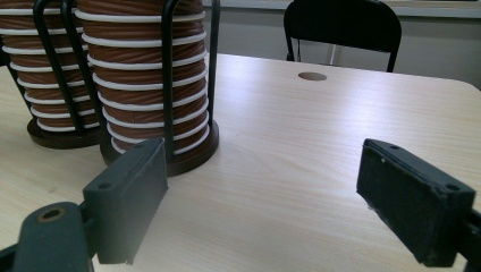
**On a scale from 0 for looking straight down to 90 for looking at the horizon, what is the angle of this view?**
About 59 degrees

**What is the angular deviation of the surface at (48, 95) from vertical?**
About 11 degrees

